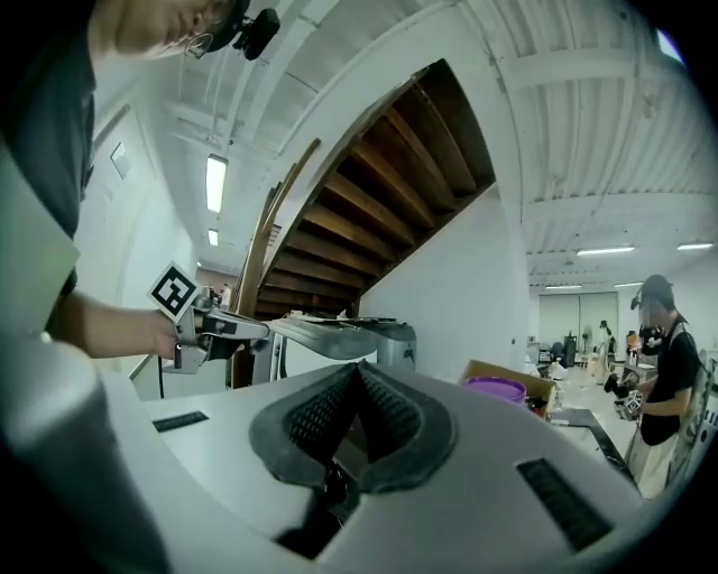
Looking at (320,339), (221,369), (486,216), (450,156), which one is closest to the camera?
(320,339)

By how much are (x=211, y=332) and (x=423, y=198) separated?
1.68 metres

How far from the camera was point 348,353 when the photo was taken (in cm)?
74.6

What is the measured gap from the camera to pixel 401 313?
176.3 centimetres

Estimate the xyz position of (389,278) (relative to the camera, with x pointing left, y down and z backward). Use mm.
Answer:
(-346, -57, -1933)

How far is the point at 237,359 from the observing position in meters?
1.33

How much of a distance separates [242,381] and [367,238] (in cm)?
186.6

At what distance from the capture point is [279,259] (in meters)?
1.43

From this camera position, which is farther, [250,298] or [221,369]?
[221,369]

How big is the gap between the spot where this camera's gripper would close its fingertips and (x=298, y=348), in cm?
70.2

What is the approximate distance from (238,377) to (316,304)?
1.16 metres

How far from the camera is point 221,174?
48.19 inches

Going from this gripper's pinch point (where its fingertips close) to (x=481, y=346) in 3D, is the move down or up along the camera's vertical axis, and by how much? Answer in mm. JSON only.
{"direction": "down", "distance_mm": 491}

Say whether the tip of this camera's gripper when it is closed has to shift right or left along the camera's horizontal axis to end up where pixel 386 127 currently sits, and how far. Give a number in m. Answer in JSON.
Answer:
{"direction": "right", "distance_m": 0.166}

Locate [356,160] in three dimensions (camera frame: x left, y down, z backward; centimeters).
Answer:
(2.3, -77.1, -92.9)

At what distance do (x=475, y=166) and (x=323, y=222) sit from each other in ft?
4.66

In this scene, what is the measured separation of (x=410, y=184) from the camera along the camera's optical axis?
1252 millimetres

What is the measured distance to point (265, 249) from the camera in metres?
1.58

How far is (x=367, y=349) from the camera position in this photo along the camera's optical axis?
2.789 feet

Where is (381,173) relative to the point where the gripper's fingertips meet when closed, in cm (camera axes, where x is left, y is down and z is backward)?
(-15.6, -79.6, -91.2)

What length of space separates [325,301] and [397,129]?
185.4 centimetres

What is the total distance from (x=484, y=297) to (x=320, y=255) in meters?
1.49

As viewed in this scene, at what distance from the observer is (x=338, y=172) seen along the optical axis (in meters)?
1.03

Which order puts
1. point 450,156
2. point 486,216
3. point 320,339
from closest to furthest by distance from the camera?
point 320,339
point 450,156
point 486,216

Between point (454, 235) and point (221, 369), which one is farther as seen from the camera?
point (221, 369)

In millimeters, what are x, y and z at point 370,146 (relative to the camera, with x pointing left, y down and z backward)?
(-71, -892, -924)

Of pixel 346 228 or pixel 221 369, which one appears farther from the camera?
pixel 221 369
